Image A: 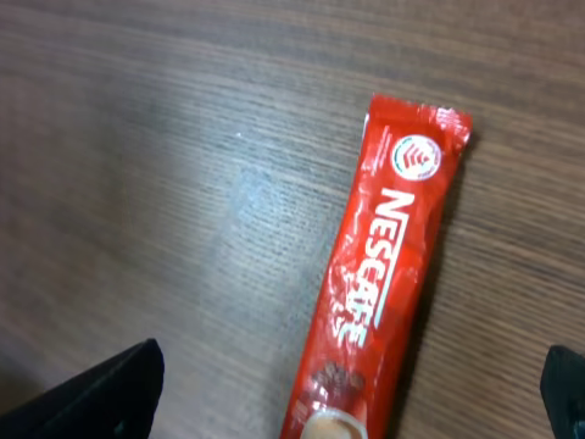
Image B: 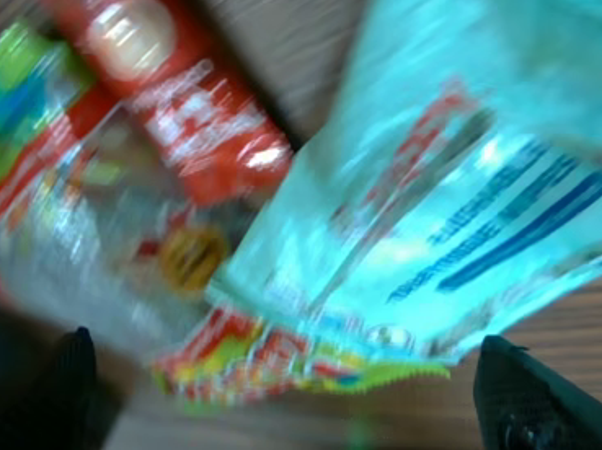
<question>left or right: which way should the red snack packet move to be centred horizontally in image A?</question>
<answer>left</answer>
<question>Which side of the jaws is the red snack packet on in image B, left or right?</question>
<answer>left</answer>
